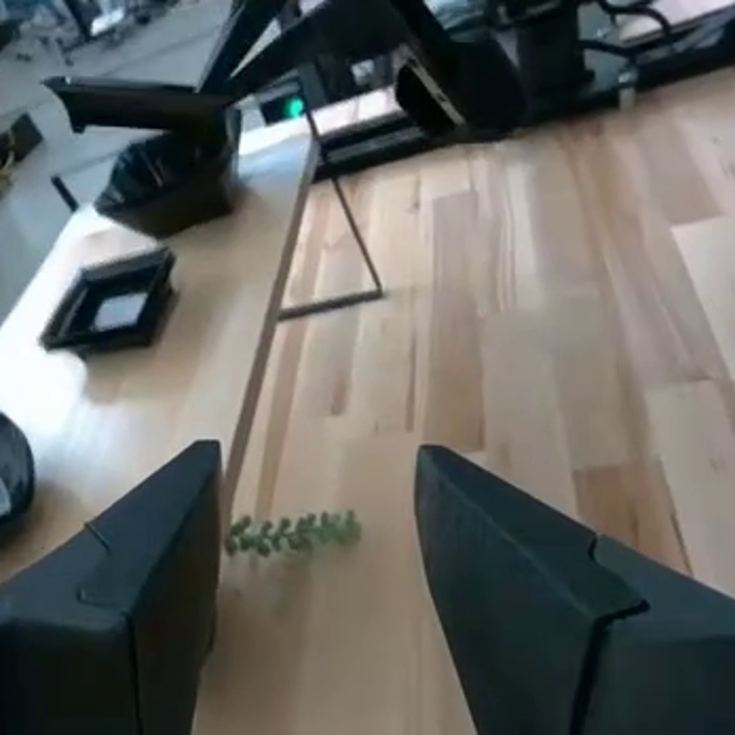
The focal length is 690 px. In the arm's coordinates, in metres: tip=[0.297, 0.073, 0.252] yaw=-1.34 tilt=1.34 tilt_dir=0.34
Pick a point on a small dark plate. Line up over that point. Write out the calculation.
Small dark plate: at (110, 311)
Spot straight below the gripper: below the image
Offset right in the image ≈ -0.130 m
Offset up in the image ≈ 0.236 m
Image right, in the arm's axes = (cos(yaw), sin(yaw)) = (cos(-1.34), sin(-1.34)) = (0.229, -0.973)
Image up, in the arm's axes = (-sin(yaw), cos(yaw)) = (0.973, 0.229)
Move = offset right × image right + offset up × image up = -0.130 × (0.229, -0.973) + 0.236 × (0.973, 0.229) = (0.200, 0.181) m
Target = tip + move = (0.297, 0.073) + (0.200, 0.181) = (0.497, 0.254) m
Distance to move = √(0.200² + 0.181²) = 0.270 m
Lined up before the move (within 0.02 m)? 0.270 ≥ 0.02, so no
